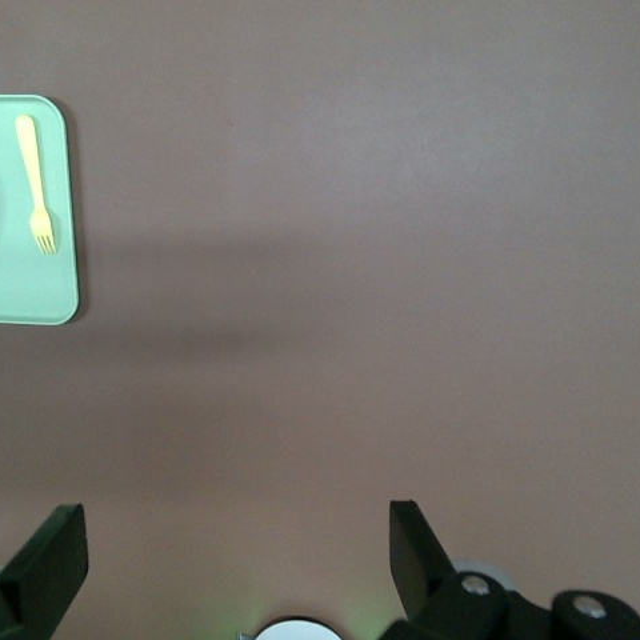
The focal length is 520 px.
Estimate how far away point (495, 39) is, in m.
0.52
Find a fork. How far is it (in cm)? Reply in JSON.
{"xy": [39, 220], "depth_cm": 60.6}
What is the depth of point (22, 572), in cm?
11.4
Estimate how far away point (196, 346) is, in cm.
63.7
